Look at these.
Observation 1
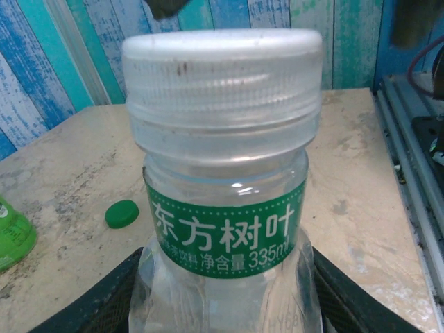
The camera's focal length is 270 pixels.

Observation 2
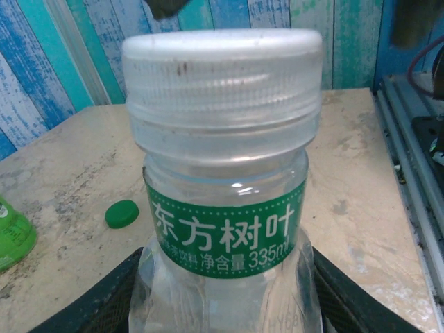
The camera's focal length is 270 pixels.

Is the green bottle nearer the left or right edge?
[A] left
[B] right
A
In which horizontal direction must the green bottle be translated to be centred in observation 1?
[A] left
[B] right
B
